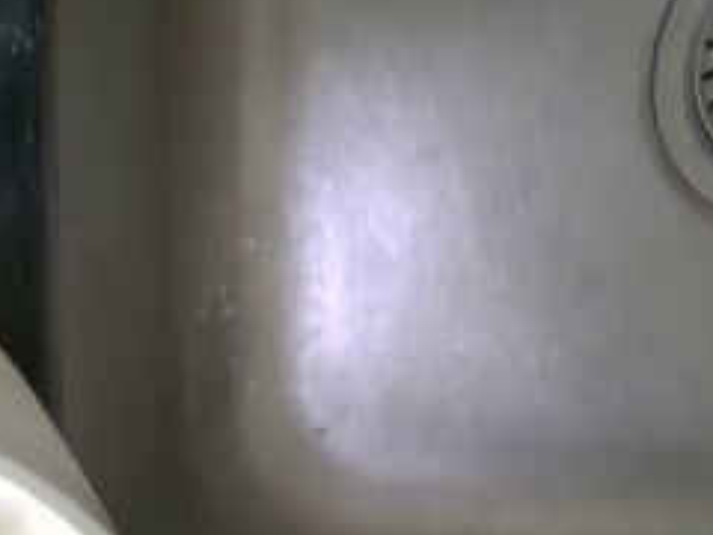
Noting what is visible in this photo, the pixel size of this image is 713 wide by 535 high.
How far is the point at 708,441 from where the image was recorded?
35.3 cm

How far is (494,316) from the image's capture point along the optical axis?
338 mm

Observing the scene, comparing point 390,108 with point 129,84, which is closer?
point 129,84

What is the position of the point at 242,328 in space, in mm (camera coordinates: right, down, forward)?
(-39, 20, 326)

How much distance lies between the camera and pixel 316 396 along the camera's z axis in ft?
1.106

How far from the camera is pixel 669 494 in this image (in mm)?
353

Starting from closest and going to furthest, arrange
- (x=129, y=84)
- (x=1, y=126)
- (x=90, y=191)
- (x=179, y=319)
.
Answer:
(x=1, y=126) < (x=90, y=191) < (x=129, y=84) < (x=179, y=319)

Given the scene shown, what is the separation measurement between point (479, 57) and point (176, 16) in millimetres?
94

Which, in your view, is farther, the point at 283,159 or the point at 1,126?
the point at 283,159

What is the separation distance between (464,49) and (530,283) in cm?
7.9

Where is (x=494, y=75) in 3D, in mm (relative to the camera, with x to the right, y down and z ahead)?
(40, -58, 319)

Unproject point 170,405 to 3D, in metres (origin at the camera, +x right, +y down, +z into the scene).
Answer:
(-0.060, 0.044, 0.306)

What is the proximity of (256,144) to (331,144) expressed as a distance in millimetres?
24

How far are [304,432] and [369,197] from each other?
8.4 centimetres

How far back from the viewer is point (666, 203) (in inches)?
13.22

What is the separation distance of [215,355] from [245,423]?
0.090 feet

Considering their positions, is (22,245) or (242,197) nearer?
(22,245)

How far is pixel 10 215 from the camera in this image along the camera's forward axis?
0.142 metres

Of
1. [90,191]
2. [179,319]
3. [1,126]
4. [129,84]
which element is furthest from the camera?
[179,319]

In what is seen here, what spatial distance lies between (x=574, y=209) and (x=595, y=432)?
0.078m

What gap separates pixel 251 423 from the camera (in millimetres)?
333

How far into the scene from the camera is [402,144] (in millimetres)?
320

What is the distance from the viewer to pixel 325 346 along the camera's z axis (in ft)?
1.093
